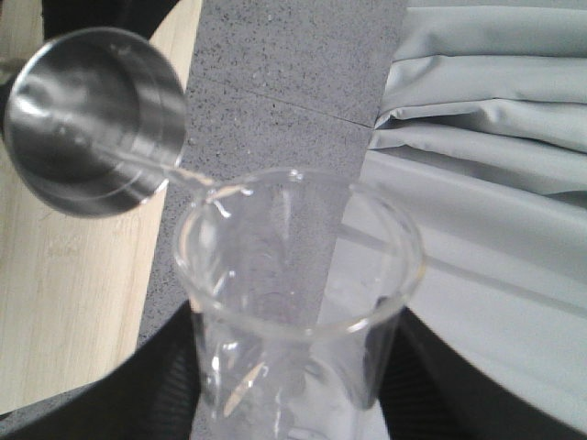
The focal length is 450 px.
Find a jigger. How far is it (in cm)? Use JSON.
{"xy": [96, 91], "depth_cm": 11.4}
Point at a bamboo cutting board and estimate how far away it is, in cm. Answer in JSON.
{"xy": [74, 274], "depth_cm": 27.0}
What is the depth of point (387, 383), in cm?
10.5
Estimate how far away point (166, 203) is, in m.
0.332
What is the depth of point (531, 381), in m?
0.490
